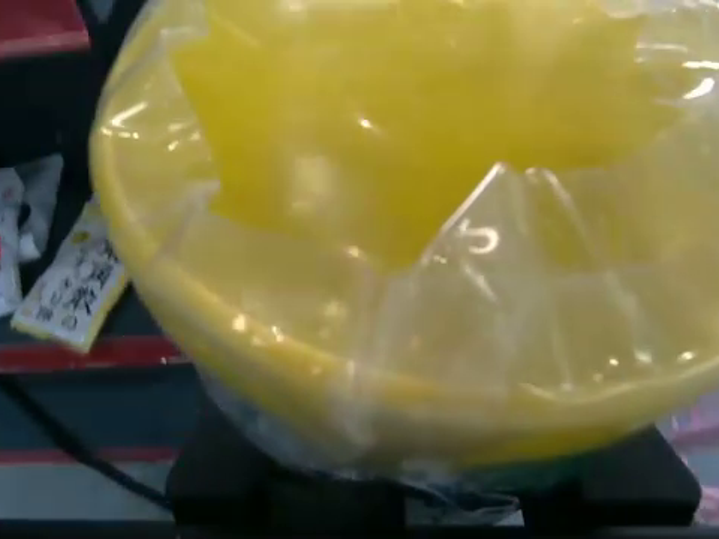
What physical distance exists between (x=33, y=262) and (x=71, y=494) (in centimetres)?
58.2

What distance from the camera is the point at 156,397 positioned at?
0.988 metres

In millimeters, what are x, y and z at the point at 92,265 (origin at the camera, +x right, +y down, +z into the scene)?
(-341, -5, 626)

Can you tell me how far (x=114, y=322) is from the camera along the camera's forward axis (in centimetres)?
60.1

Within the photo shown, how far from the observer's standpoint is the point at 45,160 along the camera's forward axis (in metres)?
0.741

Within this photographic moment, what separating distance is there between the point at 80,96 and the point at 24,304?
0.282 metres

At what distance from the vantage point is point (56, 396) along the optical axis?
1025mm

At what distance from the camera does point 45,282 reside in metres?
0.625

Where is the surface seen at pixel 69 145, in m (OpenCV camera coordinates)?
(-0.433, -0.185, 0.733)

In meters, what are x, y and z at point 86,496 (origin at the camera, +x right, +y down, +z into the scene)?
(-0.548, 0.456, 0.982)

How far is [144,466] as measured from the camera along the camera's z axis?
982 millimetres

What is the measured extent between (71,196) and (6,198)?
79 millimetres

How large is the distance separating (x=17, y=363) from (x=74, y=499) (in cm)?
50.5

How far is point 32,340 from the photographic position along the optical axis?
2.026 feet

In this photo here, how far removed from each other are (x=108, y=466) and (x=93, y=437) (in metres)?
0.067

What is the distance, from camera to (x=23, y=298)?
25.34 inches

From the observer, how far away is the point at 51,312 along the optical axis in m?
0.599
